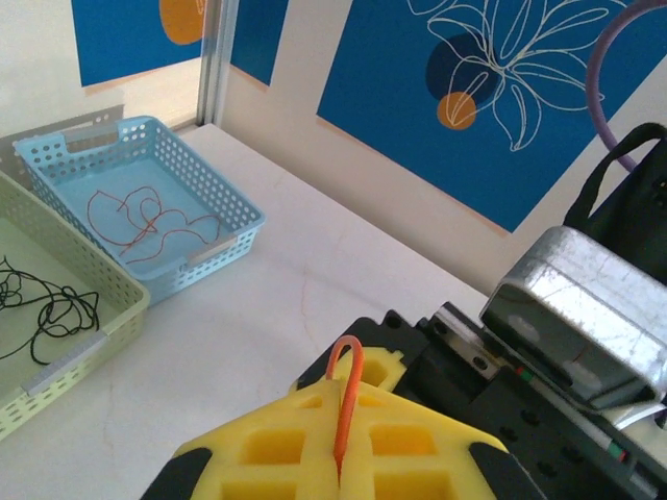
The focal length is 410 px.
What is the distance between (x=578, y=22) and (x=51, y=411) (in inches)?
30.30

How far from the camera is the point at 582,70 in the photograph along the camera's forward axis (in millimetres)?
543

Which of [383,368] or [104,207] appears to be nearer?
[383,368]

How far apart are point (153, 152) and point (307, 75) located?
0.306 m

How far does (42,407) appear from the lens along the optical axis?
16.30 inches

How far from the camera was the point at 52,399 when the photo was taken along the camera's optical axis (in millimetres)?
422

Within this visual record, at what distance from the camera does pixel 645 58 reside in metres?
0.507

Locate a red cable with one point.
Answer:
(146, 224)

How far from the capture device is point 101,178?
2.162 ft

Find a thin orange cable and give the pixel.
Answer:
(350, 380)

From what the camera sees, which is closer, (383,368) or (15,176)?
(383,368)

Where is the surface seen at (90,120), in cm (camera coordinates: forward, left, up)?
(65.1, 39.1, 20.7)

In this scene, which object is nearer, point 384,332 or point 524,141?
point 384,332

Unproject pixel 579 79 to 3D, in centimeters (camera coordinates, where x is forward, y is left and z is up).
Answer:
(54.9, -33.3, 23.0)

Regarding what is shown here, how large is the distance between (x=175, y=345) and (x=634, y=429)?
720mm

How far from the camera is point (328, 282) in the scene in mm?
666

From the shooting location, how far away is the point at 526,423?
0.142m

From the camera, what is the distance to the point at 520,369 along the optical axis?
0.510ft

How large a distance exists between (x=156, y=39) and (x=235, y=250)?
0.387 meters
